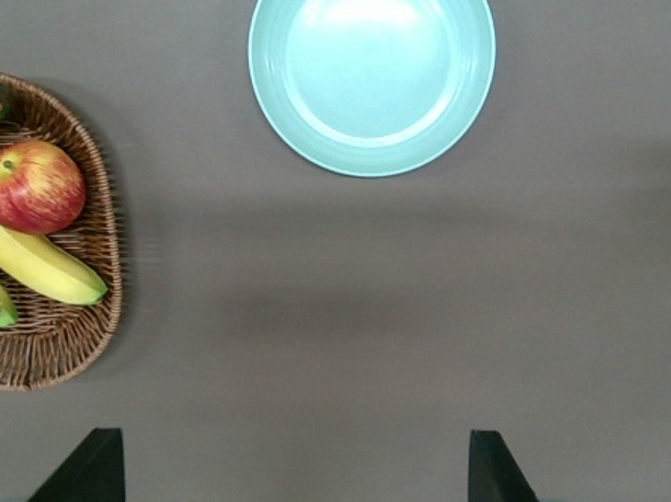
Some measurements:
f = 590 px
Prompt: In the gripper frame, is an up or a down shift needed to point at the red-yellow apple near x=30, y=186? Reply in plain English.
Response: In the end effector's frame, the vertical direction toward the red-yellow apple near x=30, y=186 is up.

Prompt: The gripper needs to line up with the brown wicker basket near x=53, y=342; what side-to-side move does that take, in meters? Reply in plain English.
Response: Seen from the wrist camera, the brown wicker basket near x=53, y=342 is offset from the fingertips by 0.249 meters left.

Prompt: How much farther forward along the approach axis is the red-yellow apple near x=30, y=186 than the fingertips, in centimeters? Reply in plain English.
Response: Along the tool axis, the red-yellow apple near x=30, y=186 sits beyond the tool tip by 28.2 centimeters.

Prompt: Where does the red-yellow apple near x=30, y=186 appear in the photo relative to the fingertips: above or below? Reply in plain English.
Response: The red-yellow apple near x=30, y=186 appears above the fingertips in the photo.

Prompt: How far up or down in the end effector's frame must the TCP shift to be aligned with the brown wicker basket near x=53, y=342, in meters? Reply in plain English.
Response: For the arm to point straight at the brown wicker basket near x=53, y=342, its up/down shift in the gripper's own frame is 0.081 meters down.

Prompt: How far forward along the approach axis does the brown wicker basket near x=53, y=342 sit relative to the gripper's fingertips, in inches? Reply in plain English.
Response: For the fingertips to be even with the brown wicker basket near x=53, y=342, the arm must advance 14.3 inches.

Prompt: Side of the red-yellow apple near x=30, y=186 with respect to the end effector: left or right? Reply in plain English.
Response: To line up with the red-yellow apple near x=30, y=186, the gripper must shift left.

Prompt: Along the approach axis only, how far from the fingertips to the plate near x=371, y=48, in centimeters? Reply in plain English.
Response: Along the tool axis, the plate near x=371, y=48 sits beyond the tool tip by 33.6 centimeters.

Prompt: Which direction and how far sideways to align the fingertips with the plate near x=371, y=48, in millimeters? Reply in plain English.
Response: In the left-right direction, the plate near x=371, y=48 is displaced from the claw by 40 millimeters right.

